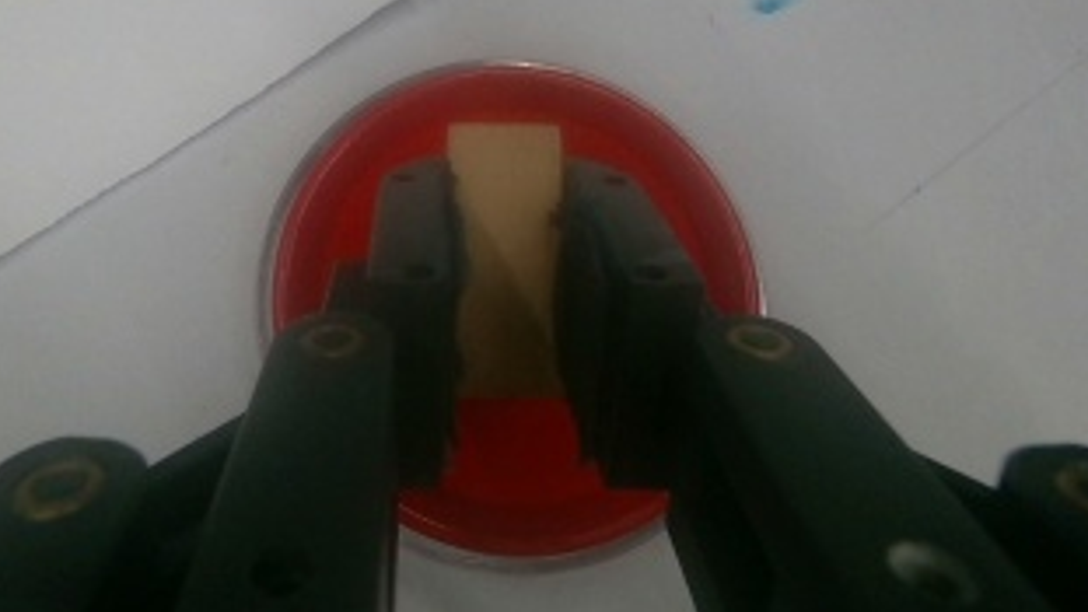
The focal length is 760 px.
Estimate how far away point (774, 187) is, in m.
0.140
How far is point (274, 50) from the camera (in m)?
0.139
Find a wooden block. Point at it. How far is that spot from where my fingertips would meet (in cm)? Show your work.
Where the fingertips would meet: at (499, 246), depth ≈ 11.2 cm
Wooden block: at (505, 155), depth ≈ 9.7 cm
Forward = object depth - fingertip depth = 9.7 - 11.2 = -1.5 cm
Right of the fingertips ≈ 0.0 cm
Down from the fingertips ≈ -1.2 cm
Straight-line distance = sqrt(forward^2 + right^2 + down^2) = sqrt((-1.5)^2 + 0.0^2 + (-1.2)^2) = 1.9 cm
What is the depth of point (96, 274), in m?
0.125
